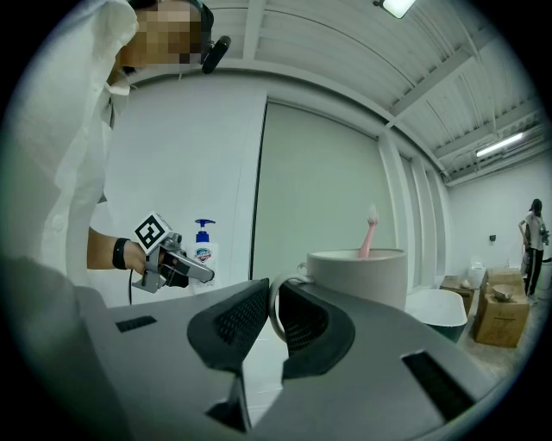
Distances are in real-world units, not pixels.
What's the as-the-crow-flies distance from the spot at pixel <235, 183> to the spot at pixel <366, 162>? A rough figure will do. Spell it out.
One thousand four hundred sixty-seven millimetres
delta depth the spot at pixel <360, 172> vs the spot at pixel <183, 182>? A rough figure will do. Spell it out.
Five hundred twenty-seven millimetres
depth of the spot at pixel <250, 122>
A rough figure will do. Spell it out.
Eight hundred thirty-four millimetres
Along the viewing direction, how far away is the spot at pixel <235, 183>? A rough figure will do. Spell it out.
Seven hundred thirty-nine millimetres
